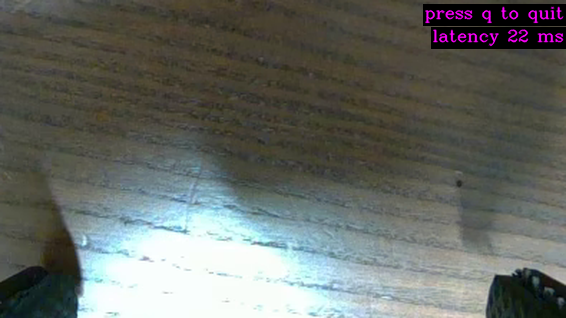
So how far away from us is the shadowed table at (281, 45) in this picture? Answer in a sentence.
The distance between the lens and the shadowed table at (281, 45) is 8.9cm.
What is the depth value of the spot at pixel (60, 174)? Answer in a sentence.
The camera sees the spot at pixel (60, 174) at a depth of 9.1cm.
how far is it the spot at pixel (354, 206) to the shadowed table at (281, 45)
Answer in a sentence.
Measured in 3D, the distance from the spot at pixel (354, 206) to the shadowed table at (281, 45) is 3.9cm.
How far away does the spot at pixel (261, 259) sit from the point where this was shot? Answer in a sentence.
Looking through the camera, the spot at pixel (261, 259) is about 10.4cm away.
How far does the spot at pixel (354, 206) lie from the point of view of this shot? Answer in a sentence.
From the viewpoint of this photo, the spot at pixel (354, 206) is 10.3cm away.
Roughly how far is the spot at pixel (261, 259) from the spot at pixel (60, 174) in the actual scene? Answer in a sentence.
The real-world distance between the spot at pixel (261, 259) and the spot at pixel (60, 174) is approximately 4.5cm.
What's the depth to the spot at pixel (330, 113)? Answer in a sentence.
The camera is separated from the spot at pixel (330, 113) by 9.5cm.
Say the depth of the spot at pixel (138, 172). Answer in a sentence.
From where the picture was taken, the spot at pixel (138, 172) is about 9.3cm away.
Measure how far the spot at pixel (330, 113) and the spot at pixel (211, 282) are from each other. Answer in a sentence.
The distance of the spot at pixel (330, 113) from the spot at pixel (211, 282) is about 4.5cm.
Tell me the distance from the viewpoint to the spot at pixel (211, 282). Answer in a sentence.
From the lens, the spot at pixel (211, 282) is about 10.4cm away.
